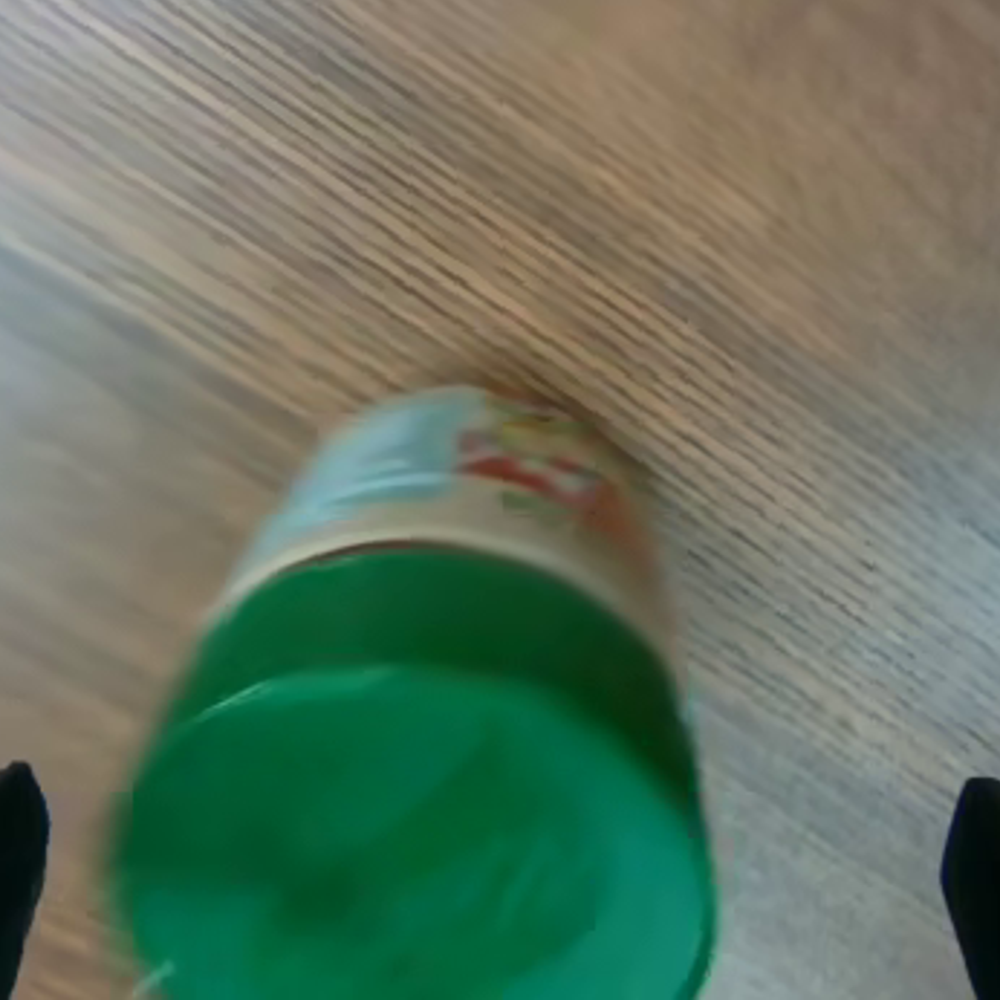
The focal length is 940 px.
Q: Estimate the straight-line distance from the gripper tips to the green-lidded jar at pixel (417,836).
A: The green-lidded jar at pixel (417,836) is 10 mm away.
